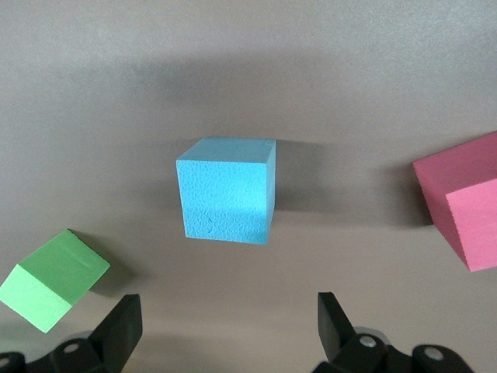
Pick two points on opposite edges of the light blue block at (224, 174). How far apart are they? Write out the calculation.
True size ≈ 7.7 cm
Edges: (223, 240), (226, 138)
Size in the image = √((226 - 223)² + (240 - 138)²) = 102 px
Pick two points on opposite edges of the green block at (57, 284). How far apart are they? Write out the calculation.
True size ≈ 6.0 cm
Edges: (28, 256), (76, 302)
Size in the image = √((76 - 28)² + (302 - 256)²) = 66 px
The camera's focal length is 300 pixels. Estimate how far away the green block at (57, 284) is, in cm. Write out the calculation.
Distance = focal length · true size / size in the image = 300 · 6.0 / 66 = 27.3 cm
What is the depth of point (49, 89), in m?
0.249
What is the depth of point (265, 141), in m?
0.229
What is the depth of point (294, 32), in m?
0.201
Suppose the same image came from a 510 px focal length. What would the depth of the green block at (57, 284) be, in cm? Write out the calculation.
Distance = focal length · true size / size in the image = 510 · 6.0 / 66 = 46.4 cm
